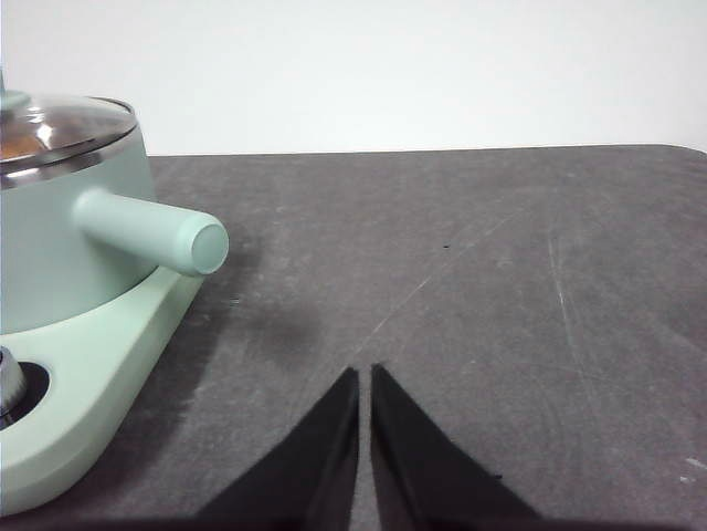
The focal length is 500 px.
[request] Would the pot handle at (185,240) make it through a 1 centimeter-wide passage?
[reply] No.
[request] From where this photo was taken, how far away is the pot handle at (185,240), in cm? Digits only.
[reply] 23.2
